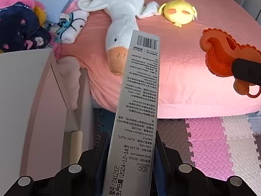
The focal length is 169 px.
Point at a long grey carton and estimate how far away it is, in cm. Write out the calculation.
Location: (133, 133)
Endpoints: (111, 135), (154, 141)
Span in pixels = sqrt((154 - 111)^2 + (141 - 135)^2) = 43 px
True span: about 2.7 cm
Depth = focal length * true span / span in pixels = 169 * 2.7 / 43 = 10.6 cm
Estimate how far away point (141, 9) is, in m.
0.84
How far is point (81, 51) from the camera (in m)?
0.66
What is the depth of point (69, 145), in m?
0.49
